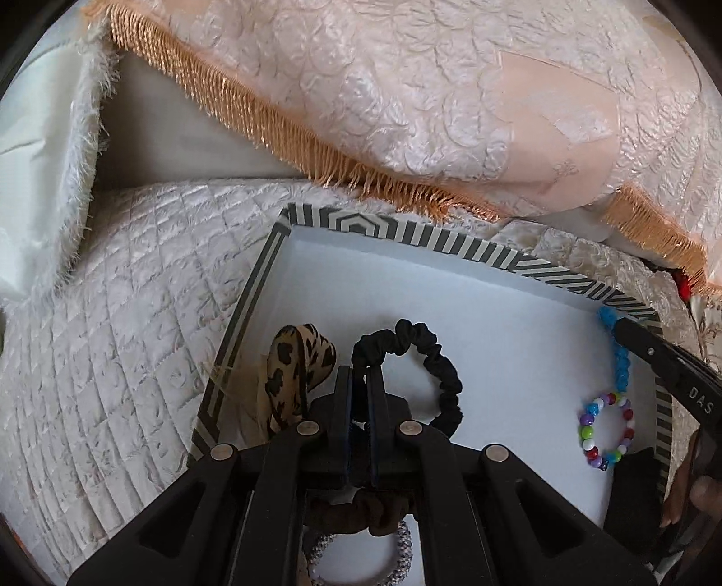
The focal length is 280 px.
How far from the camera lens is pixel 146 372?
140 mm

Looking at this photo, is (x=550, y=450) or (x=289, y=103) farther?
(x=289, y=103)

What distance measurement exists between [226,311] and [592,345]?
10.70 inches

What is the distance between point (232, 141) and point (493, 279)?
258 mm

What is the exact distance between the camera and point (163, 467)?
11.4cm

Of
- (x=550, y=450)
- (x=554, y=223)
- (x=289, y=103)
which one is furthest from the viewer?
(x=554, y=223)

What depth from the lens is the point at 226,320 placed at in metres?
0.16

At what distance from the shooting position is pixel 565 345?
0.530 feet

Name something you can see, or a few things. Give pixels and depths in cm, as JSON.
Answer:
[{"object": "striped tray", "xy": [405, 236], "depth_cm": 16.3}, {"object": "black scrunchie", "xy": [423, 361], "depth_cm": 15.2}]

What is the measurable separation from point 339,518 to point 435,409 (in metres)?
0.08

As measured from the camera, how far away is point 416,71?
131 millimetres

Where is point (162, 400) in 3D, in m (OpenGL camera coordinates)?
(-0.125, -0.062, -0.133)

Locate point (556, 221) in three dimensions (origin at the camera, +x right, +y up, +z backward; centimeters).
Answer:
(18.9, 7.9, -21.4)

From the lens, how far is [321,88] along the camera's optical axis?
11.9 centimetres

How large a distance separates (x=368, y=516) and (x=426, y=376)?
81mm

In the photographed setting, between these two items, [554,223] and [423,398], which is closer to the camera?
[423,398]

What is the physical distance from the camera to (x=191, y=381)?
14.0 cm

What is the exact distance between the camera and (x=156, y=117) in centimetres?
18.0
